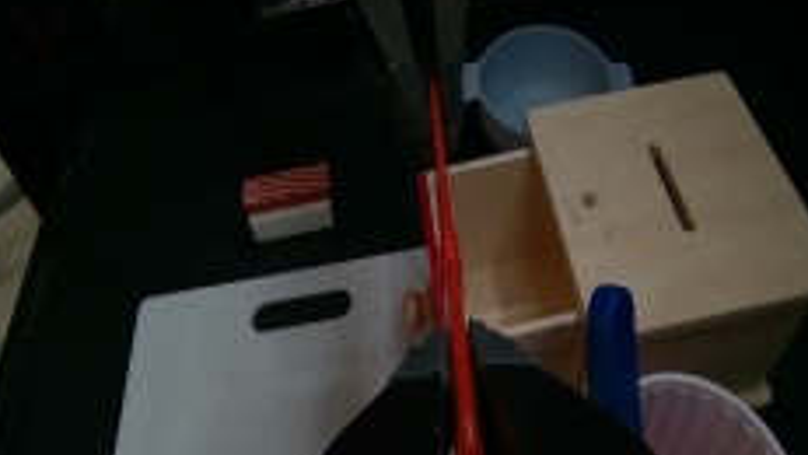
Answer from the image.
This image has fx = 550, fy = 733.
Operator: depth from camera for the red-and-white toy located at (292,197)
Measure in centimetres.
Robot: 47.4
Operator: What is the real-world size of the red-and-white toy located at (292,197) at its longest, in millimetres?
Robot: 72
